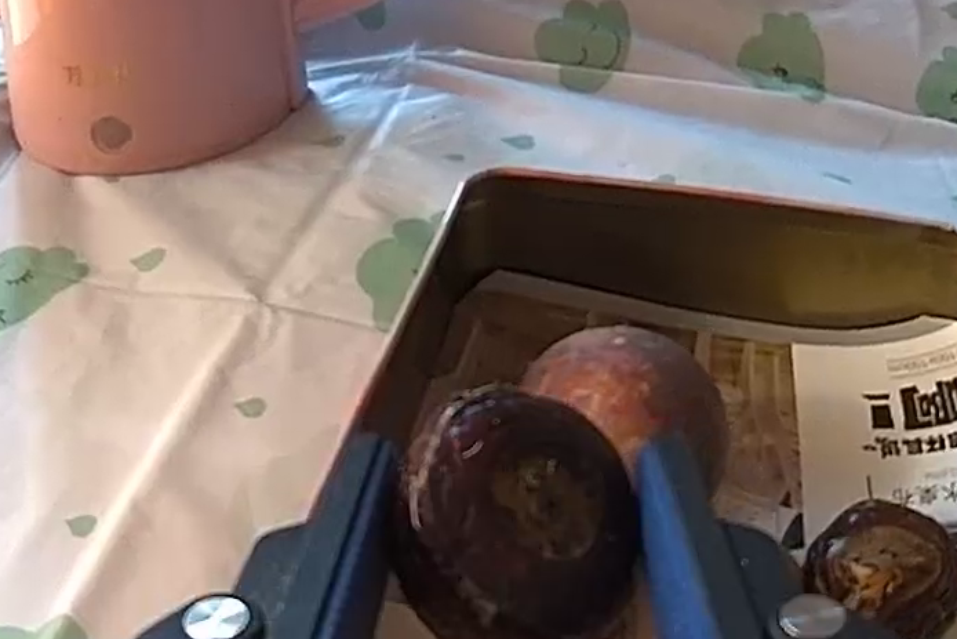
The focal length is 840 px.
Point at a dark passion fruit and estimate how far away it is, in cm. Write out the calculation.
Location: (643, 388)
Opposite edges: (566, 338), (725, 462)
Apparent size = sqrt((725 - 566)**2 + (462 - 338)**2) = 202 px
Actual size ~ 4.2 cm
Depth = focal length * actual size / apparent size = 840 * 4.2 / 202 = 17.5 cm
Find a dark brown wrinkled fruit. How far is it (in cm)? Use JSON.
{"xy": [512, 538], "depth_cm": 10.3}
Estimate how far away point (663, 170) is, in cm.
32.6
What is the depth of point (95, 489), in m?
0.188
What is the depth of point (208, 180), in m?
0.318
